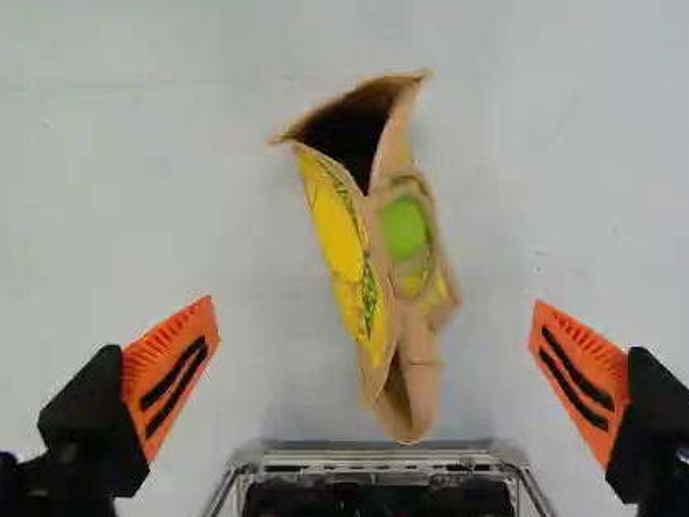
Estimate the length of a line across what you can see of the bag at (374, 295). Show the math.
Actual span: about 43.9 cm
Edge pixels: (348, 93), (393, 439)
Apparent span = sqrt((393 - 348)^2 + (439 - 93)^2) = 349 px
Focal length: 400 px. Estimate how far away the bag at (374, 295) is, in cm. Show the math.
Distance from the camera = focal length * actual span / apparent span = 400 * 43.9 / 349 = 50.3 cm
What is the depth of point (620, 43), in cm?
76.7
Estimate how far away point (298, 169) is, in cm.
77.8
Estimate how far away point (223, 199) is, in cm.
79.0
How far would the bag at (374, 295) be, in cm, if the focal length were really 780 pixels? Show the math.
Distance from the camera = focal length * actual span / apparent span = 780 * 43.9 / 349 = 98.1 cm
